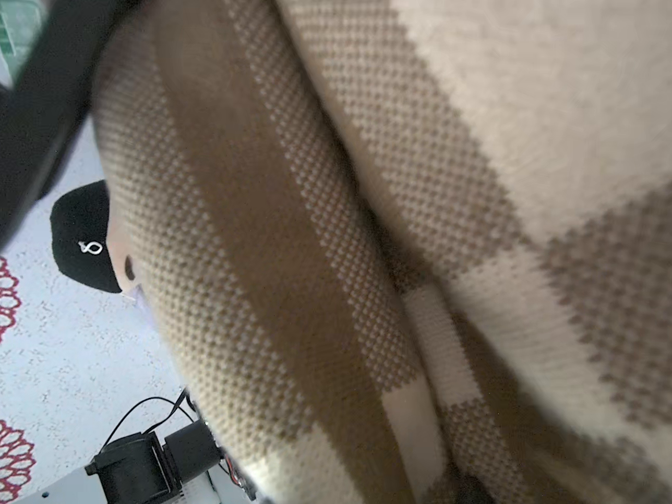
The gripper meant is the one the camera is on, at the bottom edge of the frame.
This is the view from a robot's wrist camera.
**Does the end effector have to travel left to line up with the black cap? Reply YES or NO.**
YES.

